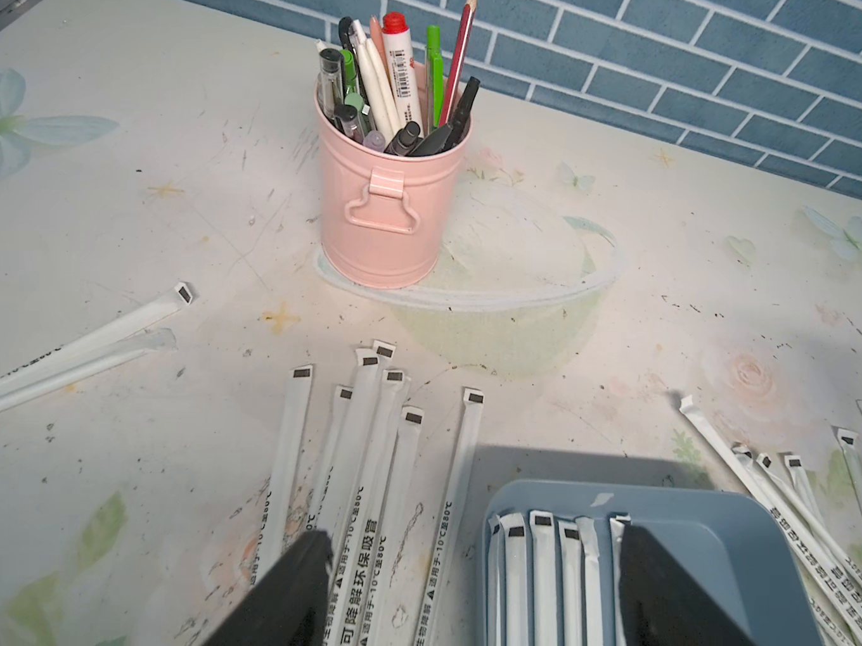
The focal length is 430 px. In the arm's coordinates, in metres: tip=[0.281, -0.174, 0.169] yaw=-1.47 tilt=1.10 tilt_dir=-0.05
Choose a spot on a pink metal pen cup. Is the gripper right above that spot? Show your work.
Pink metal pen cup: at (384, 202)
Going straight down, the gripper lands at: (384, 580)
Offset right in the image ≈ -0.029 m
Offset up in the image ≈ 0.173 m
Image right, in the arm's axes = (cos(yaw), sin(yaw)) = (cos(-1.47), sin(-1.47)) = (0.101, -0.995)
Image up, in the arm's axes = (-sin(yaw), cos(yaw)) = (0.995, 0.101)
Move = offset right × image right + offset up × image up = -0.029 × (0.101, -0.995) + 0.173 × (0.995, 0.101) = (0.169, 0.046) m
Target = tip + move = (0.281, -0.174) + (0.169, 0.046) = (0.450, -0.128) m
Distance to move = √(0.169² + 0.046²) = 0.175 m
Lined up (within 0.02 m)? 0.175 ≥ 0.02, so no
